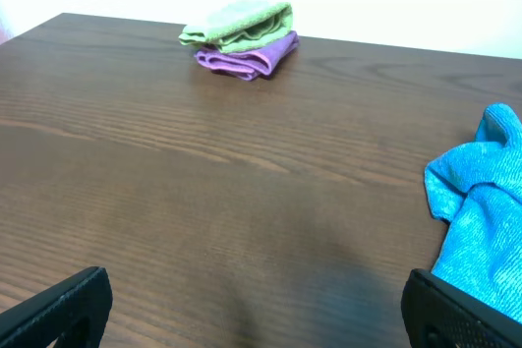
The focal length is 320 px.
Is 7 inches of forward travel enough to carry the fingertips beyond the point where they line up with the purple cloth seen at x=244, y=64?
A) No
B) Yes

A

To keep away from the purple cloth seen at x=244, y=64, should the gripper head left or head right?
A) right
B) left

A

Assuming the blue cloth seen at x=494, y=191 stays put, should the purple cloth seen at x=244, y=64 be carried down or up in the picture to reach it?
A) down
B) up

A

